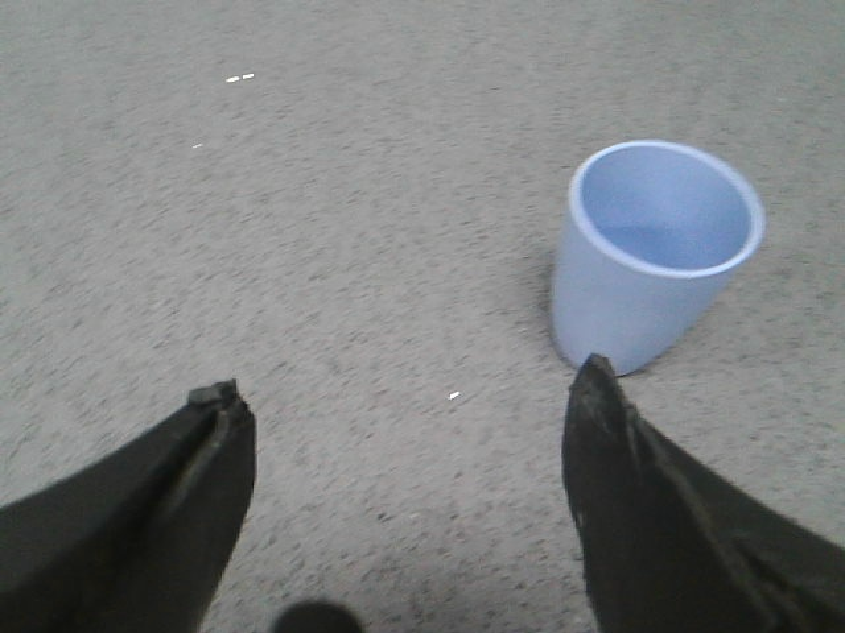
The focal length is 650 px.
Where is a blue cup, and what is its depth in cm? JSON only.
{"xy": [664, 220], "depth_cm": 31.9}
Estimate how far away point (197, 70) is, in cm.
49.4
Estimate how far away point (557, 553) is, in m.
0.287
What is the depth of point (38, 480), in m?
0.302
